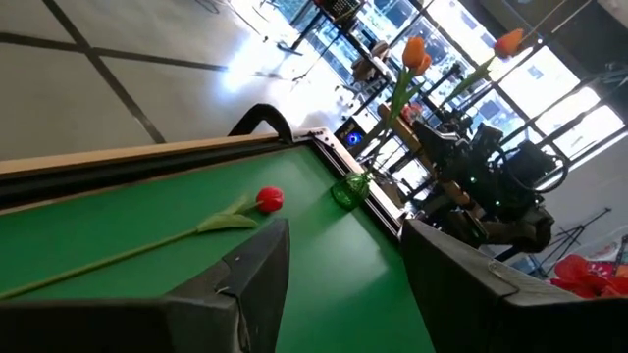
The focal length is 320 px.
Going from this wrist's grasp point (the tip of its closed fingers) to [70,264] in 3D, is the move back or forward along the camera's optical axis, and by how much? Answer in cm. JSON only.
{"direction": "forward", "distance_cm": 13.4}

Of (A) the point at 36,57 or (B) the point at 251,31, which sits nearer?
(A) the point at 36,57

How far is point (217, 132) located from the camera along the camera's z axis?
6.725 ft

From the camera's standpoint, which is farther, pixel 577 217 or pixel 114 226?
pixel 577 217

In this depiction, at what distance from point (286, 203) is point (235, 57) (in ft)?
9.654

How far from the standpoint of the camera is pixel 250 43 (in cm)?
363.1

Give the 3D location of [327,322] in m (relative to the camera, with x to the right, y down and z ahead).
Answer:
(0.012, 0.178, 0.396)

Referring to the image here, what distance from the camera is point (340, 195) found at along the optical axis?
2.074 feet

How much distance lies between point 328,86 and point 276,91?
131.8 cm

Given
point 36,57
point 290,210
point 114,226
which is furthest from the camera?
point 36,57

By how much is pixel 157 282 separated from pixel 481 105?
157.62 inches

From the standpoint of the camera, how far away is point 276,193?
1.479 ft

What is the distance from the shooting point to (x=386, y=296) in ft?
1.741

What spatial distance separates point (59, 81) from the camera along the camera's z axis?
4.695ft

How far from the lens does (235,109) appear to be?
242.0 centimetres

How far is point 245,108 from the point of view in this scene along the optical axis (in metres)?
2.552

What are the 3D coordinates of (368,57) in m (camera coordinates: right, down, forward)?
(0.660, -1.580, 4.094)

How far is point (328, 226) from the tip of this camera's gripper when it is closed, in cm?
44.2

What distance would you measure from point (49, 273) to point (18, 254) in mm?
24

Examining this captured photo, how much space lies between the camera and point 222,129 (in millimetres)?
2105

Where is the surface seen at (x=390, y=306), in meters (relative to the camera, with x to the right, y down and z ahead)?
(0.119, 0.207, 0.517)

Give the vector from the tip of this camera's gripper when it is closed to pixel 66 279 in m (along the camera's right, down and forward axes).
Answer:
(-0.199, 0.056, 0.126)

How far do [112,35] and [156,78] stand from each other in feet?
1.206

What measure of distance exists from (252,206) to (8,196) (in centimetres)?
24.2

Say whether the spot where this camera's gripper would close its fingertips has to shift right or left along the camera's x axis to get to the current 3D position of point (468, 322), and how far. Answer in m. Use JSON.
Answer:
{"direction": "right", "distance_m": 0.023}

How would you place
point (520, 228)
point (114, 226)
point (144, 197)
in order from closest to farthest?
point (114, 226), point (144, 197), point (520, 228)

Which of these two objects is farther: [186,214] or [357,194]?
[357,194]
